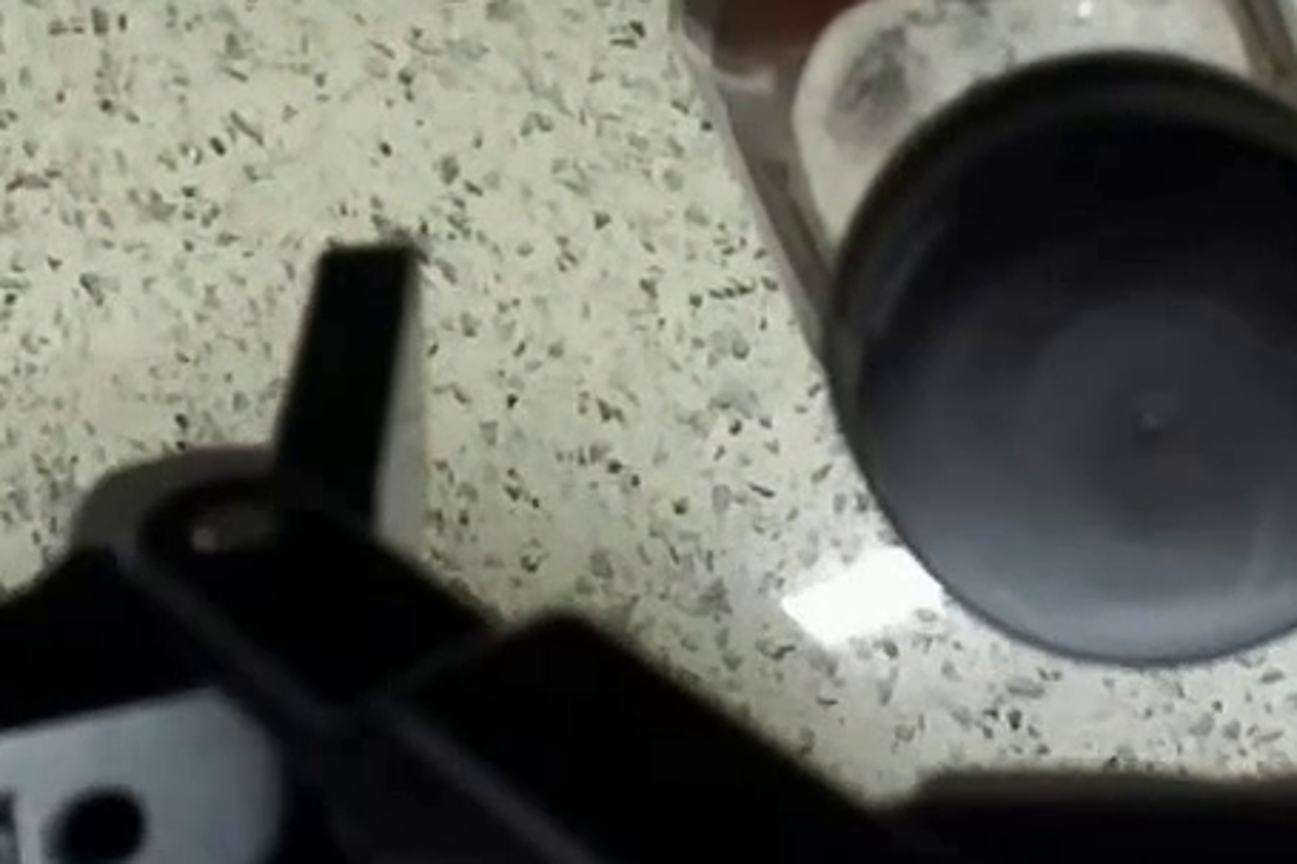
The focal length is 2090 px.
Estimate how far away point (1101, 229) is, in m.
0.137
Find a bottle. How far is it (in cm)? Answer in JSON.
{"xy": [1096, 260], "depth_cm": 13.7}
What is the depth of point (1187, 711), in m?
0.371
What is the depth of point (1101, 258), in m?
0.137
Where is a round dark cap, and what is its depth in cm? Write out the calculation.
Pixel: (1133, 369)
Endpoints: (1038, 69), (1232, 650)
Size in the image = √((1232 - 1038)² + (650 - 69)²) = 613 px
Actual size ≈ 4.1 cm
Depth = focal length · actual size / size in the image = 2090 · 4.1 / 613 = 14.0 cm
